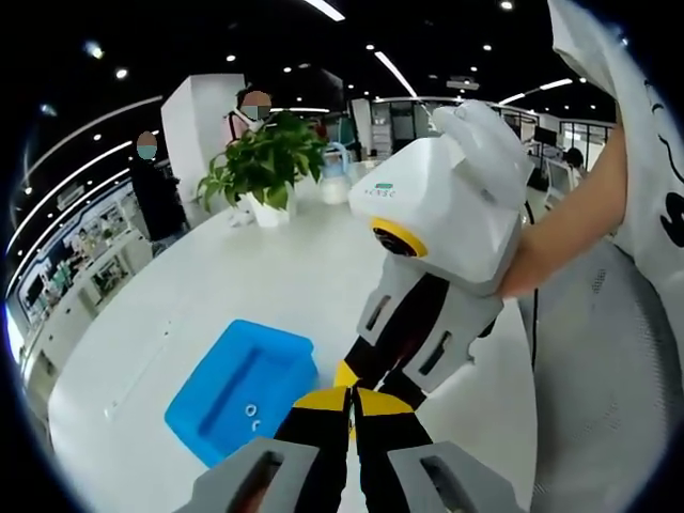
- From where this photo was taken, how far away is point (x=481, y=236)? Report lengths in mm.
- 76mm or so.
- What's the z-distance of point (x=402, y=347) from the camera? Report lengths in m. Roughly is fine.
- The depth is 0.14m.
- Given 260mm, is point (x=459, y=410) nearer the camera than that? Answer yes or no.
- yes
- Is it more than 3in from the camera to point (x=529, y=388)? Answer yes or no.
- yes
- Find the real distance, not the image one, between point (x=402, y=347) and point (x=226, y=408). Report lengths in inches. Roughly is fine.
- Roughly 9in.
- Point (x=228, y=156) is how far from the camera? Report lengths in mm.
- Around 499mm.
